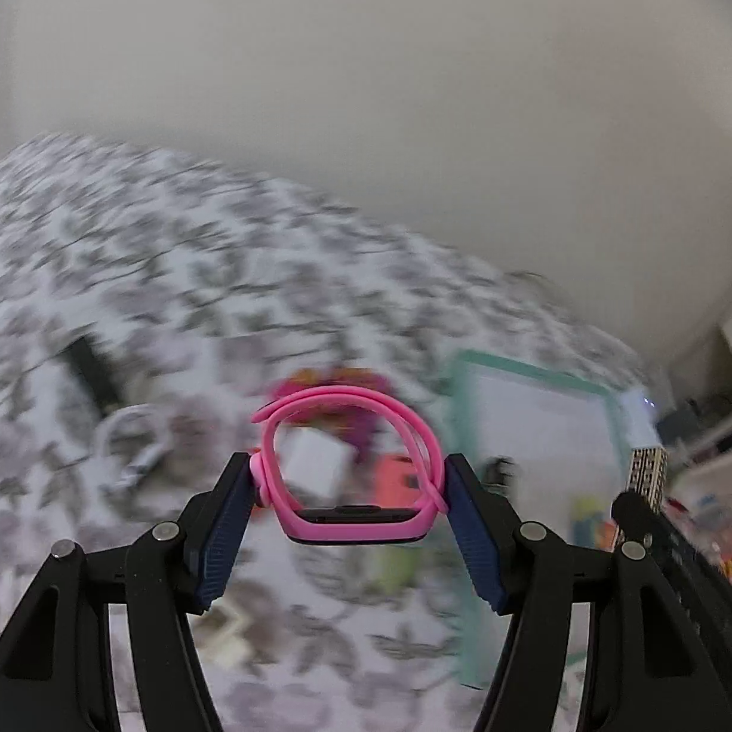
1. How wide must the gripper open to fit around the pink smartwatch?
Roughly 0.061 m
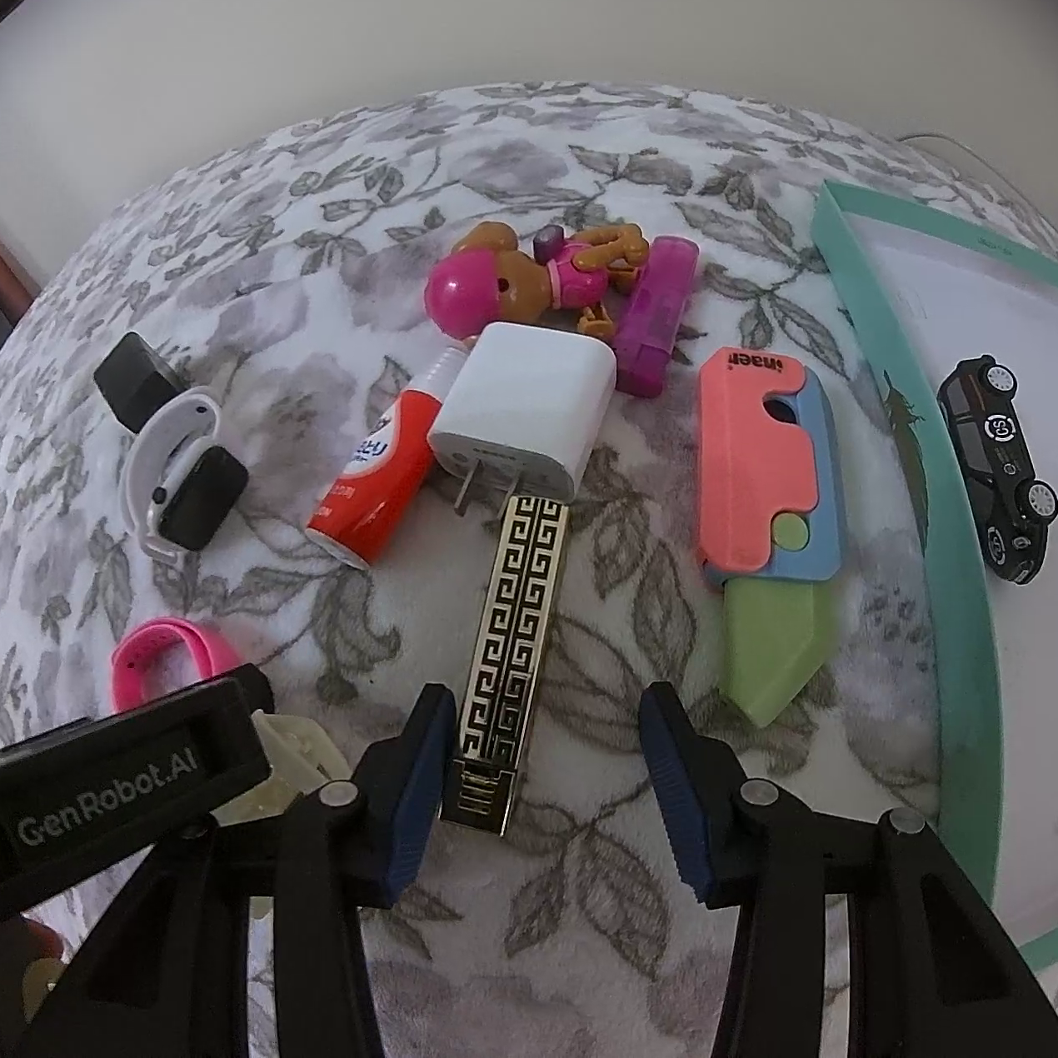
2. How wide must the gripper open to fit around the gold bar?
Roughly 0.015 m
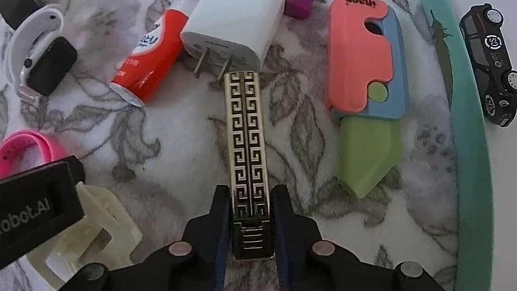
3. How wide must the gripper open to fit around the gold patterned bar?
Roughly 0.014 m
